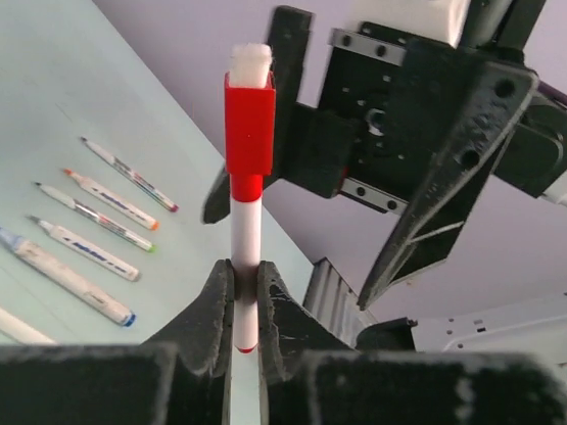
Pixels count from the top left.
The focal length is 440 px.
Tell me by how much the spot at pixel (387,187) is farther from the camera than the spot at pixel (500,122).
7 cm
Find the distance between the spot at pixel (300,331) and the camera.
9 cm
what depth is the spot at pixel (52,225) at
37 cm
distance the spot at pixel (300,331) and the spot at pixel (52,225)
35 cm
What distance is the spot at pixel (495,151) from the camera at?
22 cm
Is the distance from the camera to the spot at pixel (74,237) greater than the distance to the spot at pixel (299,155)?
yes
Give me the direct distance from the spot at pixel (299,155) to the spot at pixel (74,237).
23 cm
